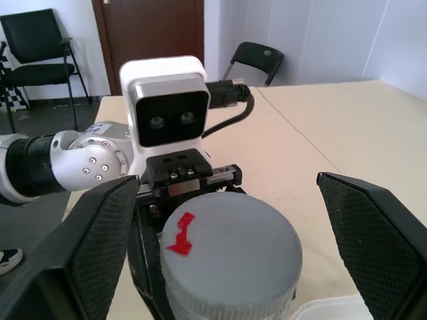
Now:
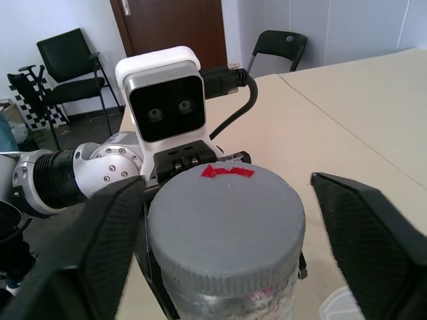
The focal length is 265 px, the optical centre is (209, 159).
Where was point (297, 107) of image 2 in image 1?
[273, 122]
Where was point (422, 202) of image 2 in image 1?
hidden
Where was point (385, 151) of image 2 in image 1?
[350, 173]
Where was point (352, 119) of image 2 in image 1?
[322, 139]
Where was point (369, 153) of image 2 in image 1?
[336, 173]
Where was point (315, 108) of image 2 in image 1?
[289, 125]
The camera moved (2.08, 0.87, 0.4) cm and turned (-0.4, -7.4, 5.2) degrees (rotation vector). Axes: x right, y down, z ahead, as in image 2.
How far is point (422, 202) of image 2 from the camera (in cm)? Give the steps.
Same point in image 1: hidden, so can't triangulate
Depth ≈ 29.7 cm
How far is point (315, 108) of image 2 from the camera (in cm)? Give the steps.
Same point in image 1: (289, 125)
Lens distortion: small
Corrected for the turn = (289, 125) rotated by (0.4, 7.4, -5.2) degrees = (324, 112)
Disparity in x = 324 − 315 = 9 px, too small to triangulate
Depth ≈ 52.3 cm
